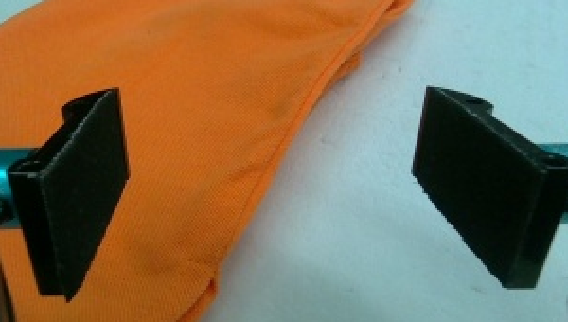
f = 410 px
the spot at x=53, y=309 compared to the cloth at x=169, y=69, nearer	the spot at x=53, y=309
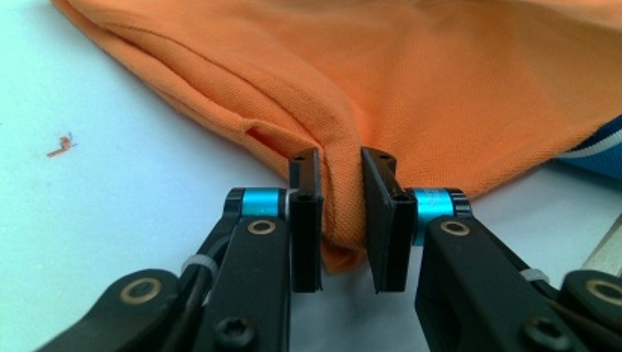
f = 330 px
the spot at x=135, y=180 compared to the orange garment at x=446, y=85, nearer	the spot at x=135, y=180
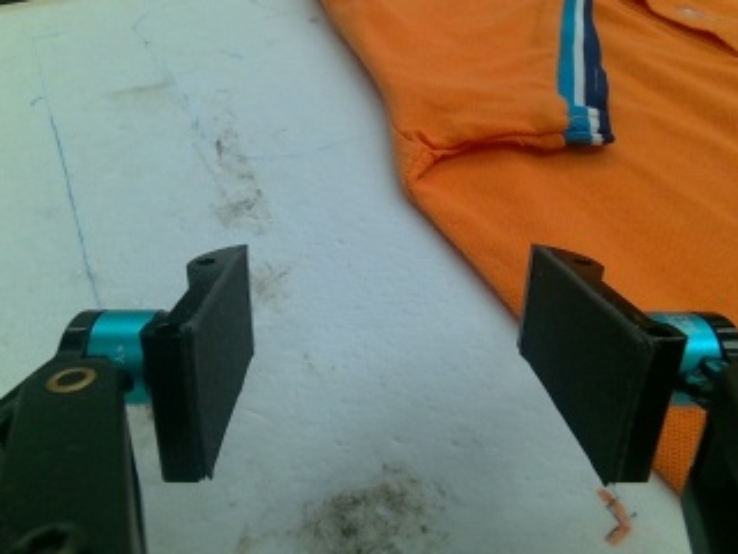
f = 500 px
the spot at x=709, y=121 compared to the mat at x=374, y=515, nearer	the mat at x=374, y=515
